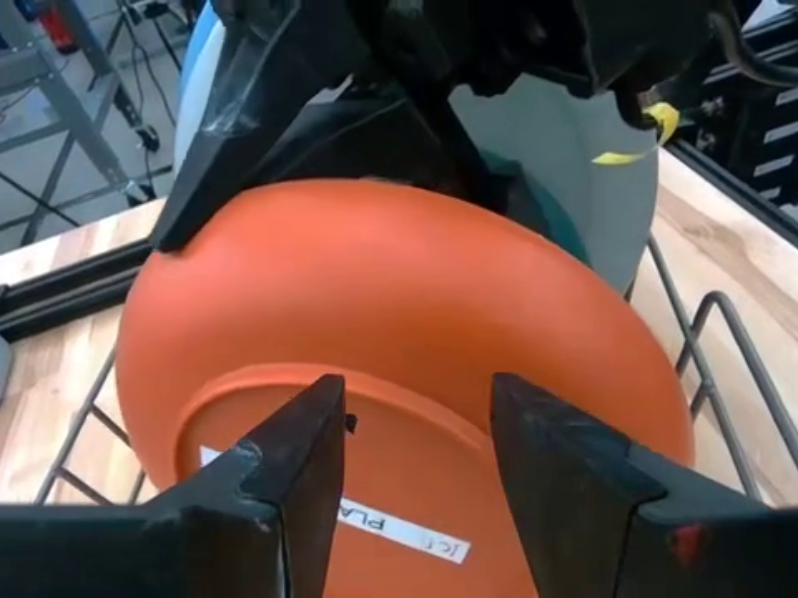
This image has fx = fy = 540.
For the TCP to aim directly at the orange plate seen at <389, 334>, the required in-plane correction is 7 millimeters left and 5 millimeters up.
Ignoring sideways offset, the orange plate seen at <389, 334> is ahead of the fingertips along the gripper's axis by 20 millimeters.
